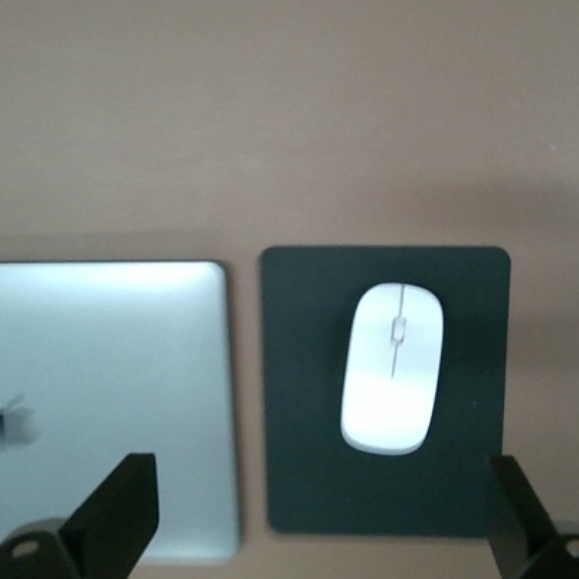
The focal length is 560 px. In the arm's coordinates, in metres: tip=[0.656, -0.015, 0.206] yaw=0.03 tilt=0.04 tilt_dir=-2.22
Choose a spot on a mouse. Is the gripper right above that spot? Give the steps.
Mouse: pixel (398, 323)
Going straight down, the gripper lands at: (348, 329)
Error right in the image ≈ 0.032 m
Error up in the image ≈ 0.007 m
Image right, in the arm's axes = (cos(yaw), sin(yaw)) = (cos(0.03), sin(0.03)) = (1.000, 0.030)
Image up, in the arm's axes = (-sin(yaw), cos(yaw)) = (-0.030, 1.000)
Move = error right × image right + error up × image up = 0.032 × (1.000, 0.030) + 0.007 × (-0.030, 1.000) = (0.032, 0.008) m
New position = tip + move = (0.656, -0.015) + (0.032, 0.008) = (0.688, -0.007) m
Length of the move = √(0.032² + 0.008²) = 0.033 m
Lined up (within 0.02 m)? 0.033 ≥ 0.02, so no
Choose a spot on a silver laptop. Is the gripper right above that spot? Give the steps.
Silver laptop: pixel (36, 373)
Going straight down, the gripper lands at: (348, 329)
Error right in the image ≈ -0.209 m
Error up in the image ≈ -0.026 m
Image right, in the arm's axes = (cos(yaw), sin(yaw)) = (cos(0.03), sin(0.03)) = (1.000, 0.030)
Image up, in the arm's axes = (-sin(yaw), cos(yaw)) = (-0.030, 1.000)
Move = error right × image right + error up × image up = -0.209 × (1.000, 0.030) + (-0.026) × (-0.030, 1.000) = (-0.208, -0.032) m
New position = tip + move = (0.656, -0.015) + (-0.208, -0.032) = (0.448, -0.047) m
Length of the move = √((-0.208)² + (-0.032)²) = 0.210 m
Lined up (within 0.02 m)? 0.210 ≥ 0.02, so no
